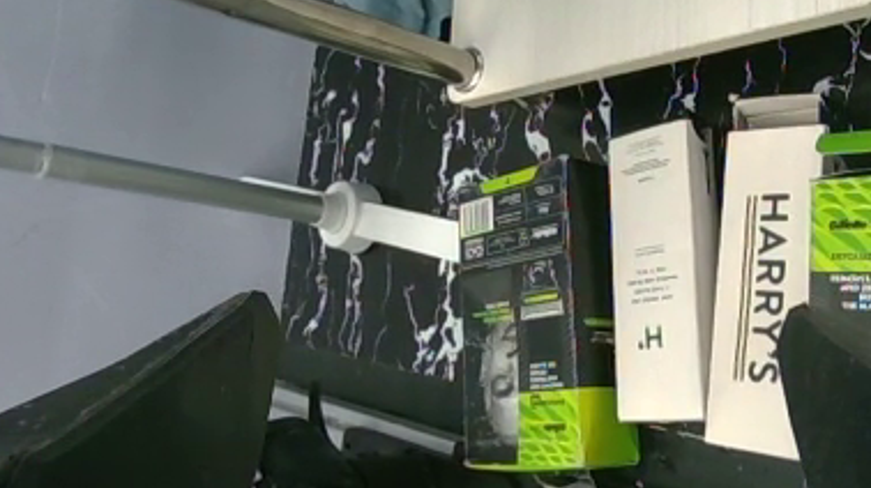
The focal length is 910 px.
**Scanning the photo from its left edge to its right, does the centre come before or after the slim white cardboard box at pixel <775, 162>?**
before

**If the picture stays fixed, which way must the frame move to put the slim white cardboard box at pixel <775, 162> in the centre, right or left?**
right

